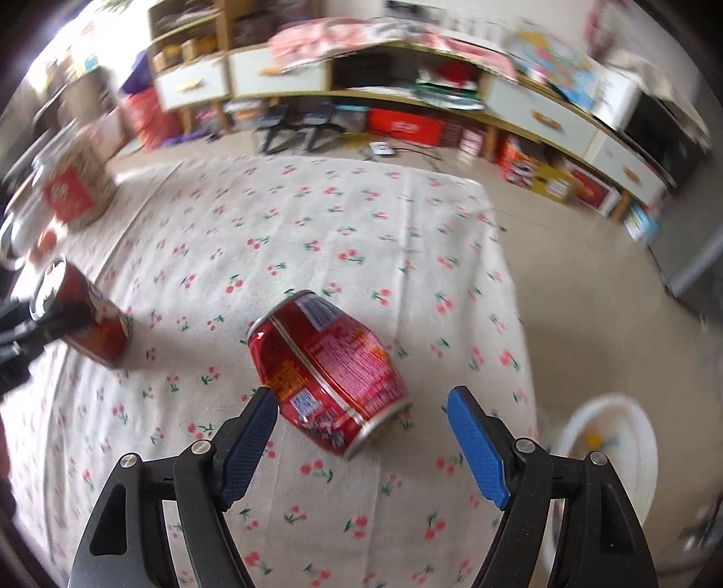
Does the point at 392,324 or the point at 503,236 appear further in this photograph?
the point at 503,236

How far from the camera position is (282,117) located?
30.34 inches

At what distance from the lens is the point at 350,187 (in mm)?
248

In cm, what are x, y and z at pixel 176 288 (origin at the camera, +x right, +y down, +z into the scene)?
(-15.2, -2.5, 18.9)

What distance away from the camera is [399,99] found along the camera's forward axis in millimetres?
724

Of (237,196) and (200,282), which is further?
(237,196)

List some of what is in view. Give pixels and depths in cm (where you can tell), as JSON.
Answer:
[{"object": "dented red can", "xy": [327, 369], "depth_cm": 13.8}, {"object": "white trash bin", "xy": [606, 447]}]

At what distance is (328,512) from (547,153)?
4.618 feet

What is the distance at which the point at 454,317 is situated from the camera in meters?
0.19

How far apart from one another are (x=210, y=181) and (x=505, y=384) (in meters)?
0.35

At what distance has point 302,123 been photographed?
0.82 m

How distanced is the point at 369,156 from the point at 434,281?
0.81 metres

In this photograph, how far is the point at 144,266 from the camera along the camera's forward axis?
0.646 feet

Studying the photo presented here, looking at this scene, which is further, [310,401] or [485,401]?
[485,401]

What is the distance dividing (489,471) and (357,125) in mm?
1119

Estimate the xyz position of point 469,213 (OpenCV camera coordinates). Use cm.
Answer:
(10.7, -10.6, 25.1)

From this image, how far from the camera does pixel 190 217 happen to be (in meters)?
0.23

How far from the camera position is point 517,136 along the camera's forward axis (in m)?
0.77
